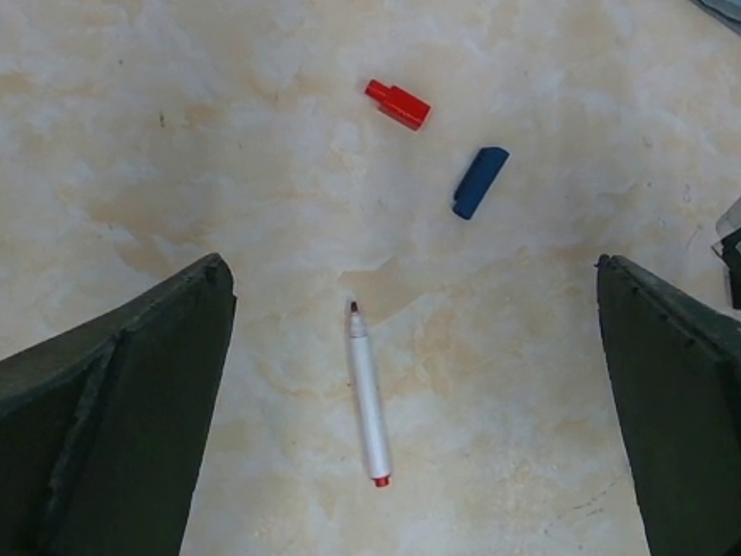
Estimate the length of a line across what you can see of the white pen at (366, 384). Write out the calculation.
Actual size: about 8.8 cm
Edge pixels: (354, 301), (381, 485)
Size in pixels = sqrt((381 - 354)^2 + (485 - 301)^2) = 186 px
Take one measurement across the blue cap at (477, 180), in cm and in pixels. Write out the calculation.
Actual size: about 4.1 cm
Edge pixels: (458, 213), (498, 147)
Size in pixels = sqrt((498 - 458)^2 + (213 - 147)^2) = 77 px
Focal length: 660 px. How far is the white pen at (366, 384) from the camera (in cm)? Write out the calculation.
Depth = focal length * actual size / size in pixels = 660 * 8.8 / 186 = 31.2 cm
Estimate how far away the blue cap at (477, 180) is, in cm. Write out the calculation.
Depth = focal length * actual size / size in pixels = 660 * 4.1 / 77 = 35.1 cm
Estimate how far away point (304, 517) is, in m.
0.309
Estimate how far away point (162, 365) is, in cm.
10.8
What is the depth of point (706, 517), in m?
0.093
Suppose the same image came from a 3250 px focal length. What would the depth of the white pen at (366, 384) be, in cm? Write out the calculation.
Depth = focal length * actual size / size in pixels = 3250 * 8.8 / 186 = 153.8 cm
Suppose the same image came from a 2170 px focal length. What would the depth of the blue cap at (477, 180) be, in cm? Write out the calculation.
Depth = focal length * actual size / size in pixels = 2170 * 4.1 / 77 = 115.5 cm
